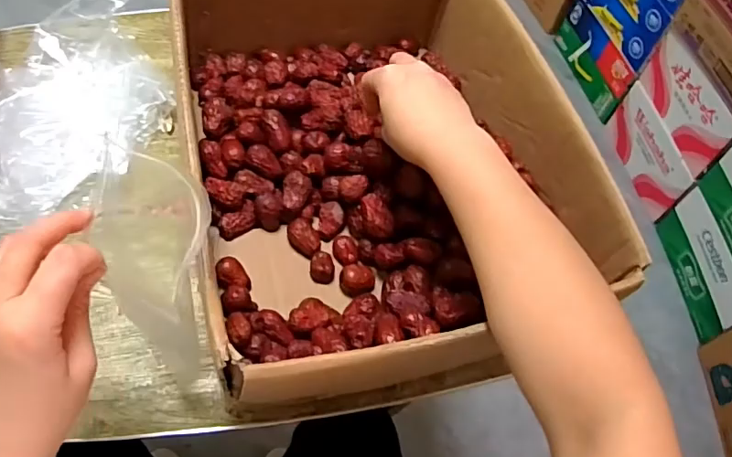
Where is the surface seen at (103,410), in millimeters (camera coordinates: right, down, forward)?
(-217, 161, 426)

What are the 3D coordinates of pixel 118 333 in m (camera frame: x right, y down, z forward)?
(-0.215, 0.096, 0.458)

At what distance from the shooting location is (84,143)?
1.675ft

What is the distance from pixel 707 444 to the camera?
1.230 metres

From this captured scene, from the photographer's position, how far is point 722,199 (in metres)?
1.325

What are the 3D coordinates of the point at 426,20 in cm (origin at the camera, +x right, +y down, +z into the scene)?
(8.4, -26.2, 68.1)

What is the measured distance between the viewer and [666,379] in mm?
1337

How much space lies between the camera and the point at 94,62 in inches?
22.46

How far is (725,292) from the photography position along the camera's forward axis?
4.322ft

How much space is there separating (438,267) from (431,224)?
4.2 cm

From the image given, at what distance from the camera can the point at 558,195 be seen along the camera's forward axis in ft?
1.665

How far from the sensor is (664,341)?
139.1cm

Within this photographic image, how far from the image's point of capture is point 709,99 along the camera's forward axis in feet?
4.349
